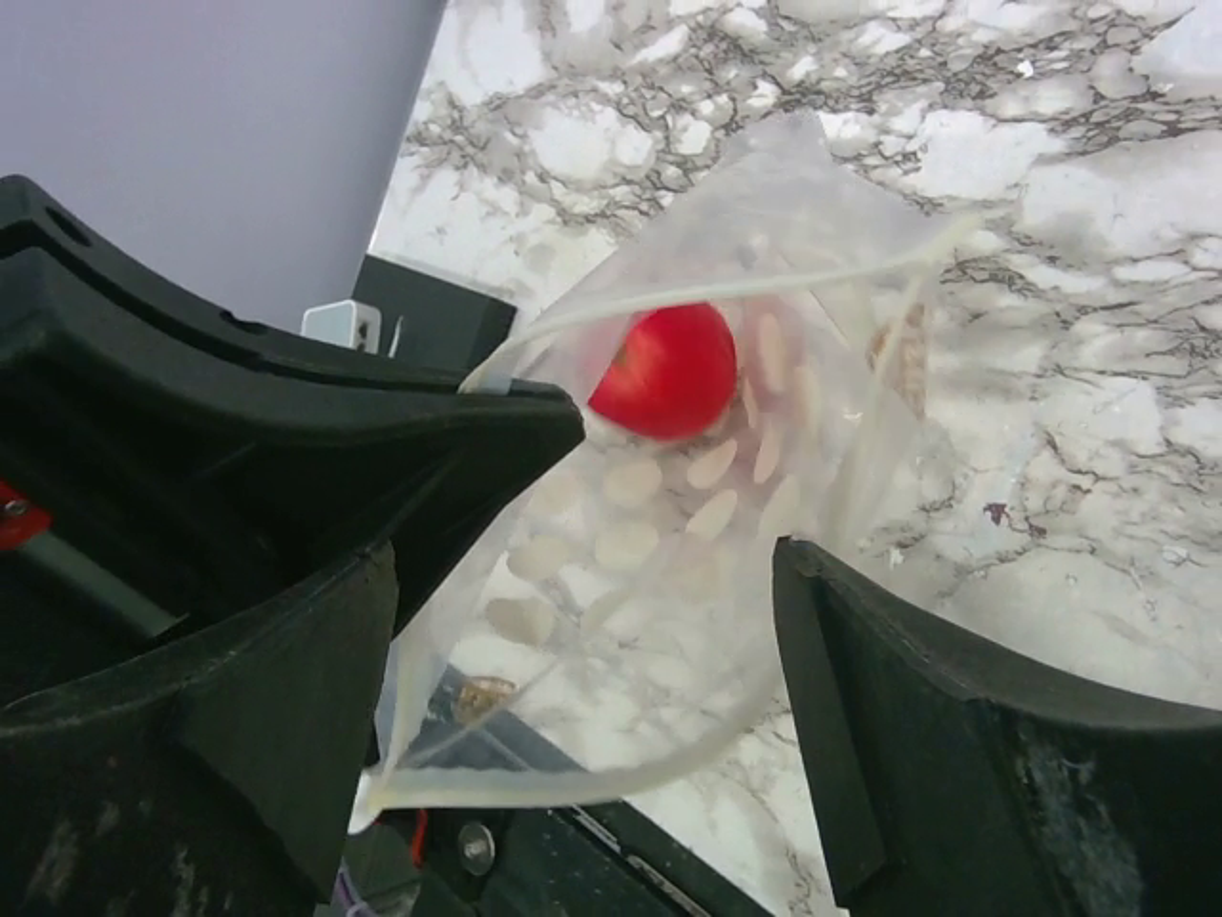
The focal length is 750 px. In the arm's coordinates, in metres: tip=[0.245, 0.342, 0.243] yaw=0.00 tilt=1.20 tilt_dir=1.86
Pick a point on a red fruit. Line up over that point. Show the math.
Red fruit: at (669, 386)
Going straight down, the gripper lands at: (917, 603)
Error right in the picture ~ -0.076 m
Error up in the picture ~ 0.095 m
Picture right, in the arm's axes = (cos(yaw), sin(yaw)) = (cos(0.00), sin(0.00)) = (1.000, 0.000)
Picture up, in the arm's axes = (-sin(yaw), cos(yaw)) = (0.000, 1.000)
Move = error right * picture right + error up * picture up = -0.076 * (1.000, 0.000) + 0.095 * (0.000, 1.000) = (-0.076, 0.095) m
New position = tip + move = (0.245, 0.342) + (-0.076, 0.095) = (0.169, 0.437) m
Length of the move = sqrt((-0.076)**2 + 0.095**2) = 0.122 m
Already lined up (within 0.02 m)? 0.122 >= 0.02, so no
